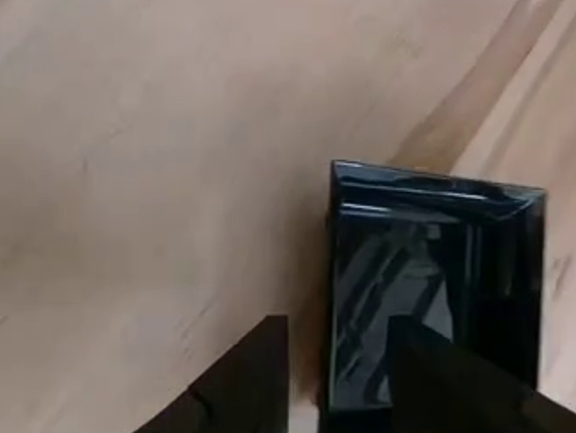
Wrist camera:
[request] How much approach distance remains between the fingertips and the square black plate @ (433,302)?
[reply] 29 mm
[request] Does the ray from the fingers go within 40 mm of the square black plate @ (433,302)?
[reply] yep
